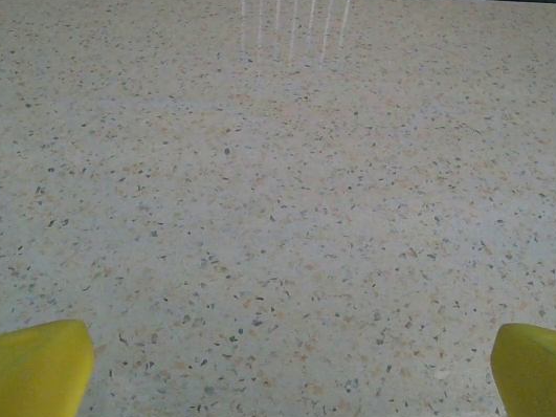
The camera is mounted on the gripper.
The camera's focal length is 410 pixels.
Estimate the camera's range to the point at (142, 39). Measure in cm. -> 33.1
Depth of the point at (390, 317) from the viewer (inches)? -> 7.3
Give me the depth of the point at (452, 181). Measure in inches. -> 9.6
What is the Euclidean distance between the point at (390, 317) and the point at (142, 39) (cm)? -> 28.9
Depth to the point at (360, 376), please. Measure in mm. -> 168
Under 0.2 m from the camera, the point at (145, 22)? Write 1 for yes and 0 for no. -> 0
